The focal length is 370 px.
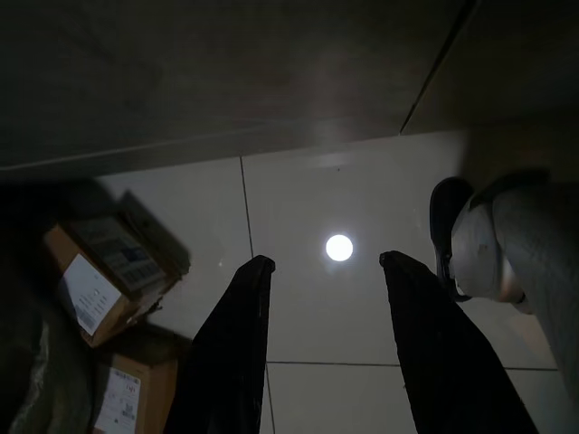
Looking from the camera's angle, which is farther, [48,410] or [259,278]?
[48,410]

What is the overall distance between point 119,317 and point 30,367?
0.135 metres

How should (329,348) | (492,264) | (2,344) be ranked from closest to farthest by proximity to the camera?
(492,264)
(2,344)
(329,348)

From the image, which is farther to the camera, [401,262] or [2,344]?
[2,344]

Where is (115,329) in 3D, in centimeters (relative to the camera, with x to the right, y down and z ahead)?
(-29.9, 18.9, 61.8)

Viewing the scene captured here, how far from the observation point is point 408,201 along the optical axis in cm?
61.0

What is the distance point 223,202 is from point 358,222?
9.96 inches

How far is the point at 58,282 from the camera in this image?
1.984 feet

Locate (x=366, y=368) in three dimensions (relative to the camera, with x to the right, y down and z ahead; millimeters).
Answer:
(134, 275, 671)

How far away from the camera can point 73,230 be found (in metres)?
0.603

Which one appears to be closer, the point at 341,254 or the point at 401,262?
the point at 401,262

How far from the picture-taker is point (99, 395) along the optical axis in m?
0.707

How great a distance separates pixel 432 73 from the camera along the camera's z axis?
0.716ft

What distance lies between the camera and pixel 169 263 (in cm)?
70.9

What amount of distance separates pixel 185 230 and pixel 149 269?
11.1cm

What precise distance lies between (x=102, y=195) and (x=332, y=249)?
1.635 feet

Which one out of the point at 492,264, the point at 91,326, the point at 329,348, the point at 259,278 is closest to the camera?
the point at 259,278

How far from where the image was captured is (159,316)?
0.777m

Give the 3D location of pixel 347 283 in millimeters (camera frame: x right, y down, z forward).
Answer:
(97, 117, 655)

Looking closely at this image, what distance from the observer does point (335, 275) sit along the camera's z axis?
25.93 inches

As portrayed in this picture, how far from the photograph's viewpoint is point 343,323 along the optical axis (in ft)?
2.196

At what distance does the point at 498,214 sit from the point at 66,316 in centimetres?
65.4

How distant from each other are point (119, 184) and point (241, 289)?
30.06 inches
